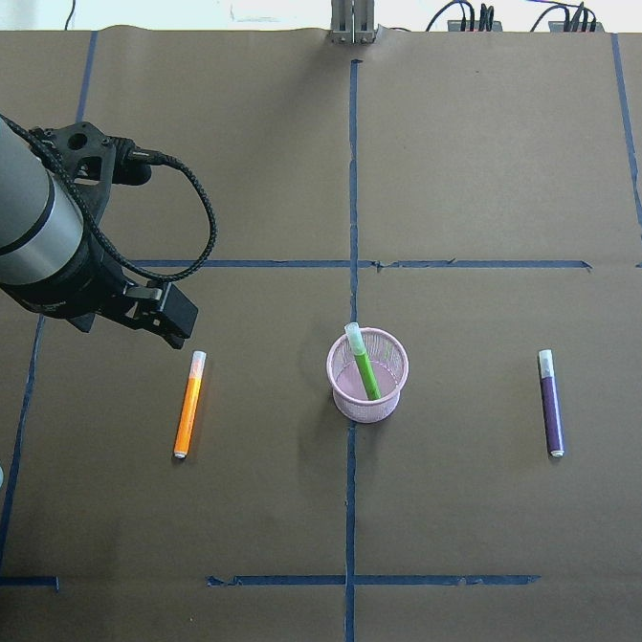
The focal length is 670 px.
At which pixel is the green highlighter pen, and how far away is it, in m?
(353, 333), 0.754 m
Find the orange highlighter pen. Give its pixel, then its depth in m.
(197, 365), 0.841 m
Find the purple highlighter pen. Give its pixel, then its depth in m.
(552, 409), 0.816 m
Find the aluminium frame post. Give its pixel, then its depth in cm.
(352, 21), 99.2 cm
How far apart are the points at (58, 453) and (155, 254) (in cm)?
28.3
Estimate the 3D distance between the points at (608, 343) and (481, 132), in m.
0.36
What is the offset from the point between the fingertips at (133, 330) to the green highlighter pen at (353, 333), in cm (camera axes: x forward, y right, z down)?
13.5, 20.1, 0.1
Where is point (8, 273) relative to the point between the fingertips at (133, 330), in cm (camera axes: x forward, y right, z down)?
-19.1, -1.3, -3.3
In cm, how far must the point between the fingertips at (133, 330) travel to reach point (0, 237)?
23.0
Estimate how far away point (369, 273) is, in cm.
89.4
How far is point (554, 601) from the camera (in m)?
0.75
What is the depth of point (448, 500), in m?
0.79
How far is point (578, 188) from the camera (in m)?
0.94
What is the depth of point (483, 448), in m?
0.81
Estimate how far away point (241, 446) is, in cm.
81.1
